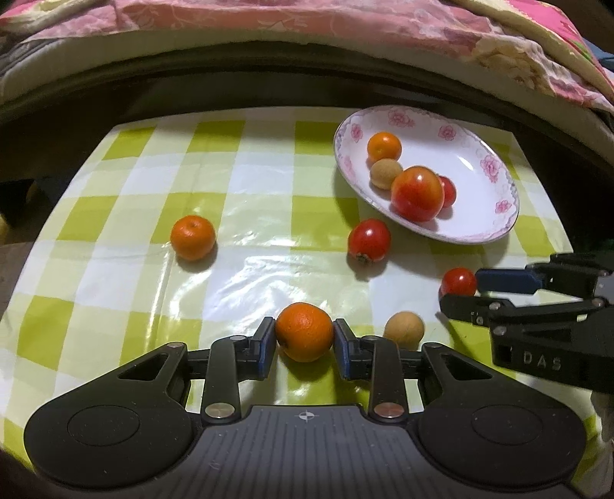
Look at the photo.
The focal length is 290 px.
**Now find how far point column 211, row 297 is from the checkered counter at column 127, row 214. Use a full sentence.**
The distance of the checkered counter at column 127, row 214 from point column 211, row 297 is about 4.7 inches.

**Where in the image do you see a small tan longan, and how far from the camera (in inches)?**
column 404, row 329, 6.6 inches

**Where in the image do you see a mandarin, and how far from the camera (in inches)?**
column 304, row 332, 5.5 inches

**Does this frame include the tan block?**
No.

